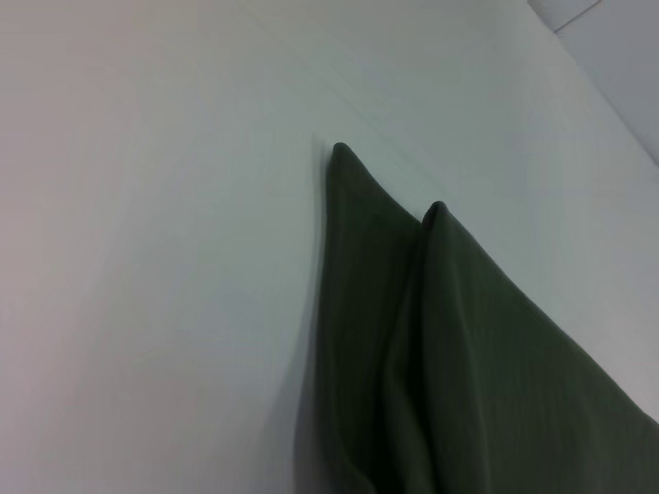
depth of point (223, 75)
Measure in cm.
27.5 centimetres, roughly.
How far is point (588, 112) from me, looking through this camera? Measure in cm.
The camera is 86.3 centimetres from point (588, 112).
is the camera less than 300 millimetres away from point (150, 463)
yes
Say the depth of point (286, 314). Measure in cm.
I'd estimate 23.4 centimetres.
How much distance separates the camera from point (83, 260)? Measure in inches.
7.1 inches, roughly.
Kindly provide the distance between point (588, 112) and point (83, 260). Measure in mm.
Somewhere around 828 millimetres.
